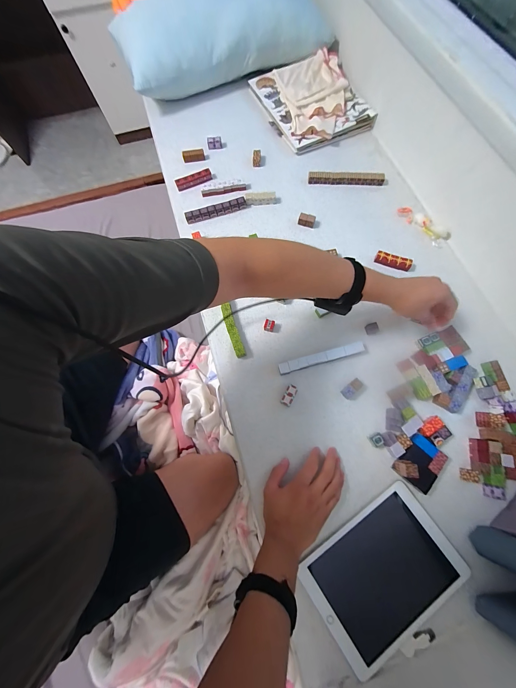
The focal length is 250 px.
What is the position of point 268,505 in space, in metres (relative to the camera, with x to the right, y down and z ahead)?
(0.020, 0.274, 0.425)

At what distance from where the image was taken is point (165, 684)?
519 millimetres

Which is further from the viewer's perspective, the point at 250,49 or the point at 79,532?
the point at 250,49

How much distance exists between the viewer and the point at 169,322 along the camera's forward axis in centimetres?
30.8

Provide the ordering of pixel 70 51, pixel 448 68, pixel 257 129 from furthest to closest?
pixel 70 51 > pixel 257 129 > pixel 448 68

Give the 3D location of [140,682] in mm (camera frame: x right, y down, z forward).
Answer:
(-249, 727, 545)

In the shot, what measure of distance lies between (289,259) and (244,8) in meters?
1.030

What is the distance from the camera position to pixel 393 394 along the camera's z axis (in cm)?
49.9

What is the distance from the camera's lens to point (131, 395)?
69.0 cm

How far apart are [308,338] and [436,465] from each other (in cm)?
33.2

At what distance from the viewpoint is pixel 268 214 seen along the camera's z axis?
2.263 feet

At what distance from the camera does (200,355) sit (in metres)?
0.749

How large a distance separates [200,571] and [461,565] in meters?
0.515

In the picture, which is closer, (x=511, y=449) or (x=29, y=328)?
(x=29, y=328)

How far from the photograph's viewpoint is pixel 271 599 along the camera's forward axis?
0.308m

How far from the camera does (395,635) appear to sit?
0.387m

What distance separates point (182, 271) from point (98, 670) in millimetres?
825

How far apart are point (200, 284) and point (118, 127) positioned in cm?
254.9

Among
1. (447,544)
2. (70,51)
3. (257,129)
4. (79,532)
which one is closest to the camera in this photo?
(79,532)

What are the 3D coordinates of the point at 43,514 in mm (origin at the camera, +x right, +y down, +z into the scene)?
(-184, 148, 223)

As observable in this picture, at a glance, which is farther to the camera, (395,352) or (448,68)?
(448,68)

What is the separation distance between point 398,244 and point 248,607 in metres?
0.756

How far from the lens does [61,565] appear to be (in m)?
0.252
